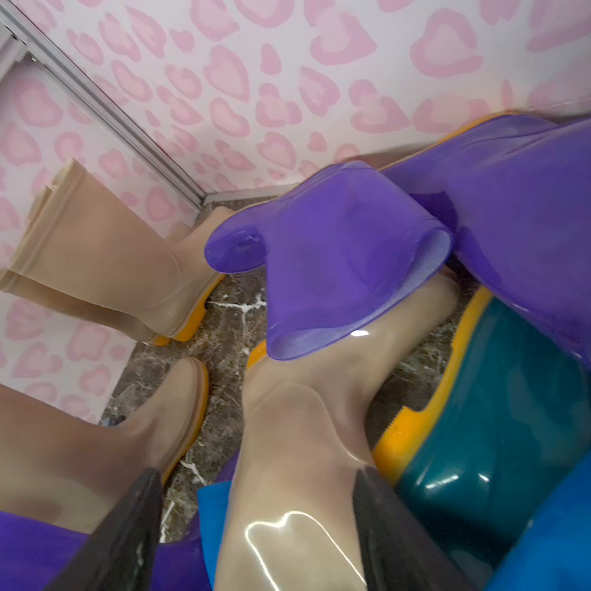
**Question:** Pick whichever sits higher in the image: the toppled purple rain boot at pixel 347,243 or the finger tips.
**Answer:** the toppled purple rain boot at pixel 347,243

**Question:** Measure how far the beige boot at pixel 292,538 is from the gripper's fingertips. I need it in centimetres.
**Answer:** 16.9 cm

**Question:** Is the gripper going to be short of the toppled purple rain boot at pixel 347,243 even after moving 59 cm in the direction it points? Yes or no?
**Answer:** no

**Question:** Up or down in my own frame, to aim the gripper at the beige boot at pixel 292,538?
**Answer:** down

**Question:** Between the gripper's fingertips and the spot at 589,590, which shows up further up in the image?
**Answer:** the gripper's fingertips

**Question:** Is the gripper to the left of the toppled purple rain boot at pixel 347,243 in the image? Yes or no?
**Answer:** yes

